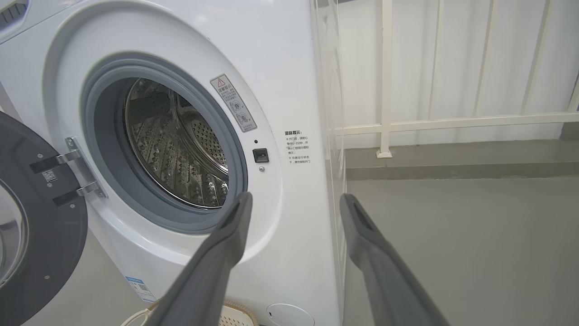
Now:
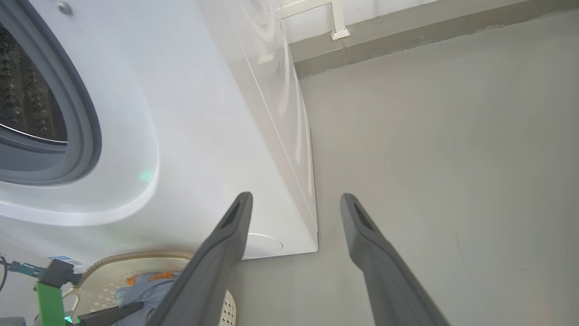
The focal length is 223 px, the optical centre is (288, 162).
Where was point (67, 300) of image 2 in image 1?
[144, 318]
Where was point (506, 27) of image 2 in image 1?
[531, 179]
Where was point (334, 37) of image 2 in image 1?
[378, 155]
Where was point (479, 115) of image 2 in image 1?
[495, 255]
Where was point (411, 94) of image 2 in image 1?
[438, 221]
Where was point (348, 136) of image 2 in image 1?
hidden
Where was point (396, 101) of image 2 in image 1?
[425, 224]
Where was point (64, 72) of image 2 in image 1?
[246, 187]
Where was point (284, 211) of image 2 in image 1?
[330, 296]
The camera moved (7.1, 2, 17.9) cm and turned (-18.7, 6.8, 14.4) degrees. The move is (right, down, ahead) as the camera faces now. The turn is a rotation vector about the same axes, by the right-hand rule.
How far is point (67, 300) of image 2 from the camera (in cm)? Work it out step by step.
Match in image 1: (144, 318)
Lens distortion: too large to triangulate
Estimated depth ~ 34.2 cm
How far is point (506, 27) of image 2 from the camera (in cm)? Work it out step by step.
Match in image 1: (531, 179)
Lens distortion: too large to triangulate
Estimated depth ~ 74.8 cm
